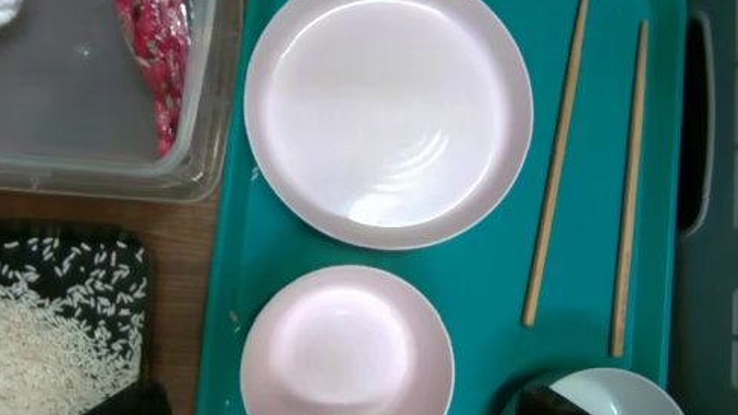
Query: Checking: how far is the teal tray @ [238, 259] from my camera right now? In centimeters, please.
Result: Somewhere near 31 cm.
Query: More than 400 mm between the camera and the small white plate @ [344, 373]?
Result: no
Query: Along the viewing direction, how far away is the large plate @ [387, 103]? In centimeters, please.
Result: 33 cm, roughly.
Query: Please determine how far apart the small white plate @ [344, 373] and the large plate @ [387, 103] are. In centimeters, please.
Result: Best guess: 18 cm.
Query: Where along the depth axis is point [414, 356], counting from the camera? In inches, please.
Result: Maybe 12 in.
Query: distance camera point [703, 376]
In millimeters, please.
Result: 318 mm, roughly.
